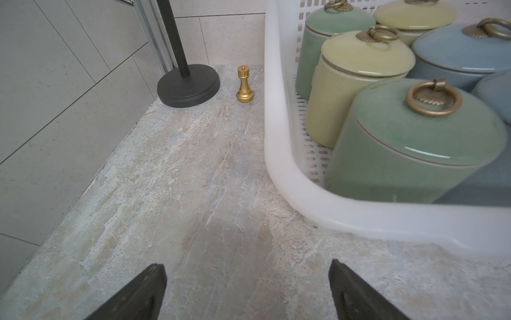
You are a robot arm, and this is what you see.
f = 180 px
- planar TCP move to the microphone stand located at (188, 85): 10 cm to the left, 7 cm up.
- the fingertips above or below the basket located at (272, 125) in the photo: Below.
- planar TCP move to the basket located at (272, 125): 1 cm to the right, 6 cm up.
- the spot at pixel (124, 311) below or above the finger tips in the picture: Below.
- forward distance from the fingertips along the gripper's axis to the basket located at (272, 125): 3 cm.
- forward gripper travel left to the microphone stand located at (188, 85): 27 cm.
